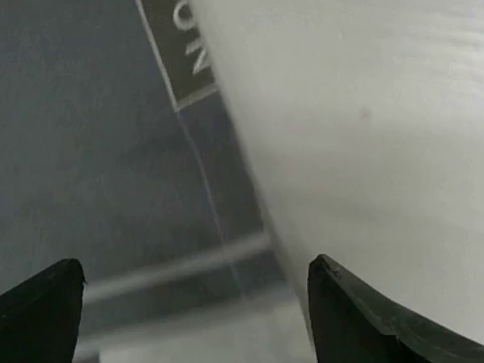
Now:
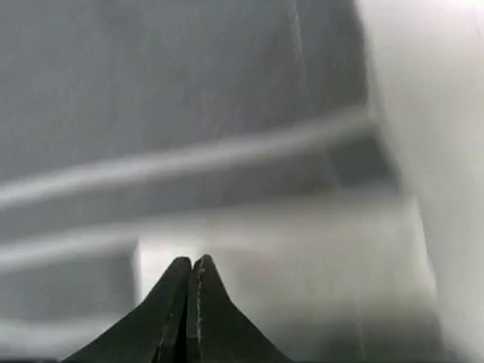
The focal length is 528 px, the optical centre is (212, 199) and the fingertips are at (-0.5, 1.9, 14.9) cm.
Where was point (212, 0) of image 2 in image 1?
[143, 166]
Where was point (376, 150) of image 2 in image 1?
[274, 261]
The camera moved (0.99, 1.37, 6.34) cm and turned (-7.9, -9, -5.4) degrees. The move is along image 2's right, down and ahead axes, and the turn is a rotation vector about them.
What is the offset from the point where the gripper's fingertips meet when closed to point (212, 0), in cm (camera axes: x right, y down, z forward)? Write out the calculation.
Match in image 1: (143, 166)
Lens distortion: small
Corrected for the turn = (143, 166) rotated by (7.9, 9, 5.4) degrees = (233, 90)
Disparity in y = 90 - 0 = 90 px
Pixels from centre = 90 - 199 = -109 px
Depth = (focal length * move down - pixels from centre * move ahead) / disparity = (528 * 1.37 - (-109) * 6.34) / 90 = (723.36 - (-691.06)) / 90 = 1414.42 / 90 = 15.7 cm
Right of the camera = (x - centre x) * depth / focal length = (212 - 212) * 15.7 / 528 = 0.0 cm
Down from the camera = (y - centre y) * depth / focal length = (0 - 199) * 15.7 / 528 = -5.9 cm
From the fingertips = (right, down, depth) - fingertips = (0.0, -5.9, 15.7) - (-0.5, 1.9, 14.9) = (0.5, -7.8, 0.8) cm
Between the fingers? no
